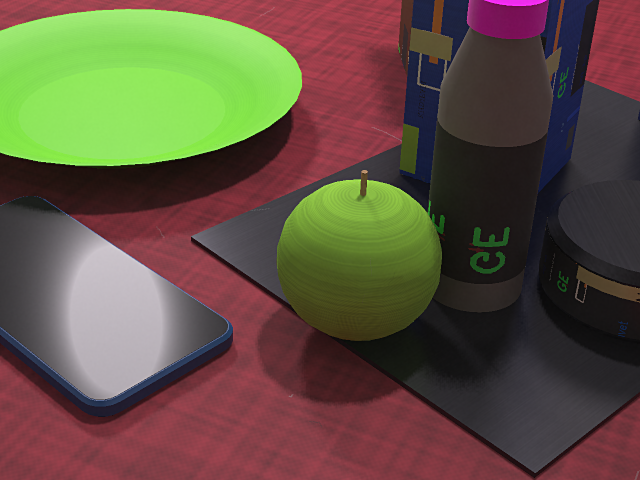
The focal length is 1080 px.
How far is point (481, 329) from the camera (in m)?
0.46
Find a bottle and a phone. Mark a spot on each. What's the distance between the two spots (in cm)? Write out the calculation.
Bottle: pixel (490, 154), depth ≈ 42.3 cm
Phone: pixel (95, 312), depth ≈ 44.7 cm
Difference in the image plane ≈ 17.2 cm
Depth difference = 44.7 - 42.3 = 2.4 cm
Straight-line distance = √(difference in the image plane² + depth difference²) = √(17.2² + 2.4²) = 17.4 cm
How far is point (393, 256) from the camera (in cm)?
41.0
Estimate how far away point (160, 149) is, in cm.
57.5
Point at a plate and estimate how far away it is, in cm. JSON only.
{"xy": [137, 87], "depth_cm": 63.7}
